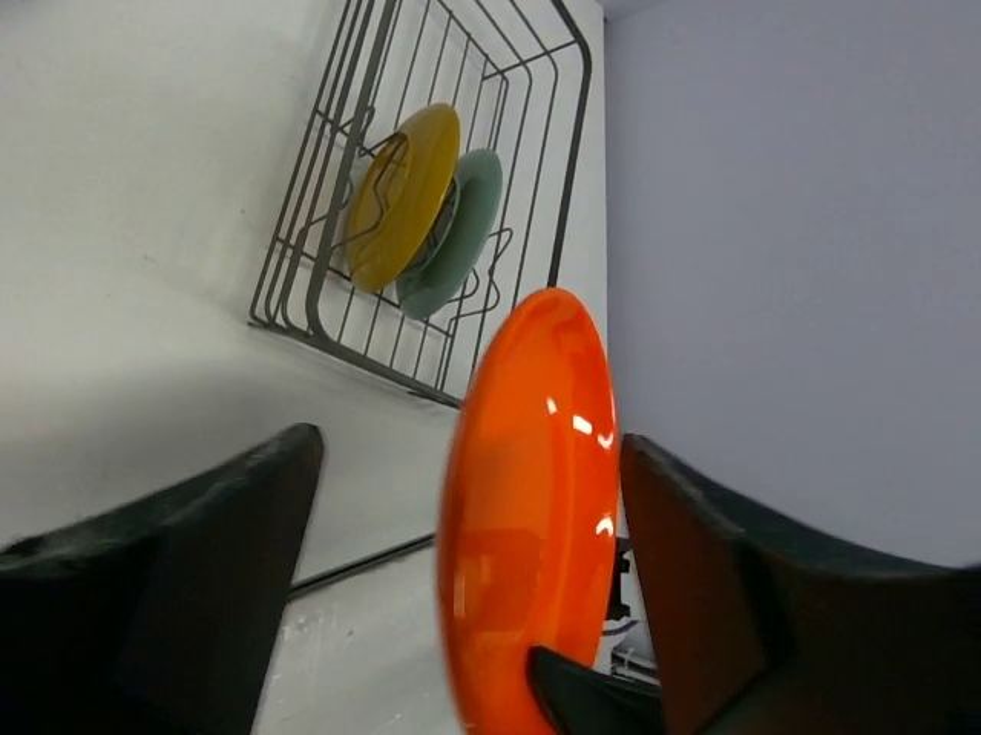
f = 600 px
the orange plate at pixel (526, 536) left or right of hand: right
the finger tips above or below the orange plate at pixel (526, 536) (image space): above
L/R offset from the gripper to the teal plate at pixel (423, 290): left 47 mm
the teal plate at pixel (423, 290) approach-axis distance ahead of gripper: 255 mm
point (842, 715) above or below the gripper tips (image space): below
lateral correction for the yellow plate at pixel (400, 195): left 57 mm
